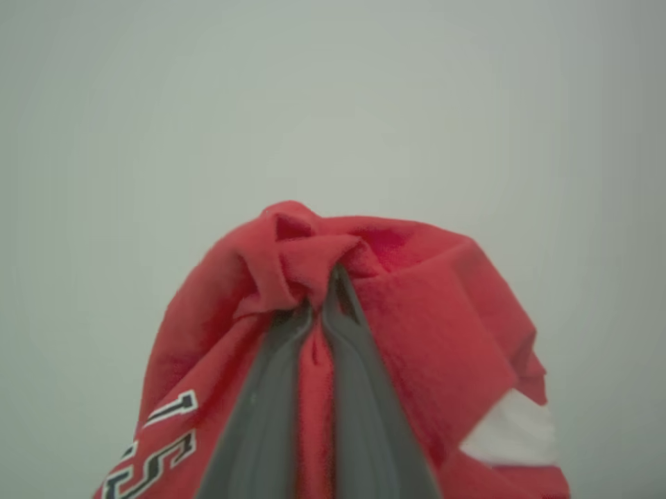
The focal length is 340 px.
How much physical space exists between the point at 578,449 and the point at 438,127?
0.485m

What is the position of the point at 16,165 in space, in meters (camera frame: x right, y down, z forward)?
(-0.358, -0.096, 0.350)

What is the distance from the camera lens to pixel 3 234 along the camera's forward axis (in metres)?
0.348

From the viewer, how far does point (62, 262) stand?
359 mm

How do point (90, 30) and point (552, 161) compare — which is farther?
point (552, 161)

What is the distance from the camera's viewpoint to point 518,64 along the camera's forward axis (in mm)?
424

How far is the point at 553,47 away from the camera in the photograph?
429 millimetres

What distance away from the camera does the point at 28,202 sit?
352 mm

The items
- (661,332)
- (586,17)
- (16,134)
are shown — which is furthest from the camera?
(661,332)

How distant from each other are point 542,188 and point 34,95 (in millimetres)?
610

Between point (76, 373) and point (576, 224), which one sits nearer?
point (76, 373)

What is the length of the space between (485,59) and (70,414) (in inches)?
25.95

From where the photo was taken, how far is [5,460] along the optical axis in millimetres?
357

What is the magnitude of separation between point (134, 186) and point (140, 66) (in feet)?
0.442

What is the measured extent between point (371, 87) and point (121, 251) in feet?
1.136

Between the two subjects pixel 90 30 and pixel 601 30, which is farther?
pixel 601 30

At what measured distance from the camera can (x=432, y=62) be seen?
41.1 centimetres

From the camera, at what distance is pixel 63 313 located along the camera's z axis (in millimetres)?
361

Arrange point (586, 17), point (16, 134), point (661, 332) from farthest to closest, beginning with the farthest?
point (661, 332), point (586, 17), point (16, 134)

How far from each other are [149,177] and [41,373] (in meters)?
0.267

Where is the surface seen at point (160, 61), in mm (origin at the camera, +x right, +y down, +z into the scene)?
(-194, -212, 369)

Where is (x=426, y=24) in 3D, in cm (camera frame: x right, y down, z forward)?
(10.9, -26.5, 40.9)

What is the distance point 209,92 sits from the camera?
1.240 ft
